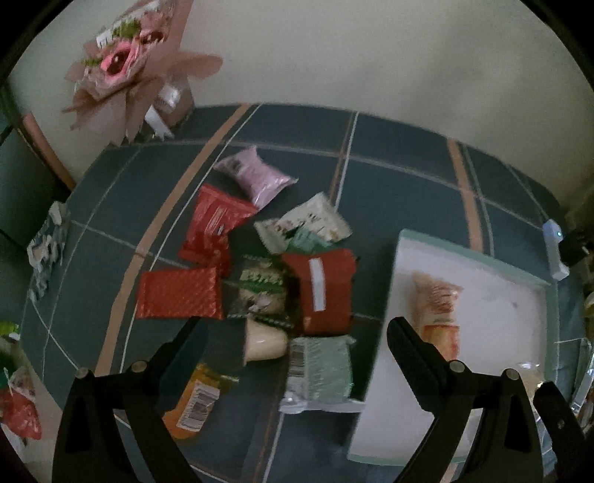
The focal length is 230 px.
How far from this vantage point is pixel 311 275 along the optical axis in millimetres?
173

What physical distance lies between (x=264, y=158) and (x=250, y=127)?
0.10 metres

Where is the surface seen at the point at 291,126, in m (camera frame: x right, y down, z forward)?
(-0.008, -0.225, 0.353)

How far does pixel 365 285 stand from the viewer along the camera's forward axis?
225mm

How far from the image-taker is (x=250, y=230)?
0.856 ft

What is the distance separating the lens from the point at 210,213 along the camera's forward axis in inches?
8.69

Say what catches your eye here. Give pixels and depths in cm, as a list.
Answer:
- shiny red packet (178,294): 22.0 cm
- blue plaid tabletop (390,178): 28.7 cm
- pale green packet (321,368): 15.9 cm
- pink packet (256,178): 25.7 cm

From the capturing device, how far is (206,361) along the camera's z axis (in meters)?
0.20

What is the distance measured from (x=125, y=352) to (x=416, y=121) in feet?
1.97

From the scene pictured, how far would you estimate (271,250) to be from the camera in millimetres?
239

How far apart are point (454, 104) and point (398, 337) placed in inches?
17.60

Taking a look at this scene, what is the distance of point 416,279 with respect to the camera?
20.2 cm

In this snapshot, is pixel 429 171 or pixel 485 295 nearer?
pixel 485 295

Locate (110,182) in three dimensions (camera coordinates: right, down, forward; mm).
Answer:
(-381, -149, 337)

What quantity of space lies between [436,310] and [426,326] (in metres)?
0.02

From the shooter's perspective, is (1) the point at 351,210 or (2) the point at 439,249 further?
(1) the point at 351,210

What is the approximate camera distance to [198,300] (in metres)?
0.22

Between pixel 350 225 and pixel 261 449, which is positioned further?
pixel 350 225
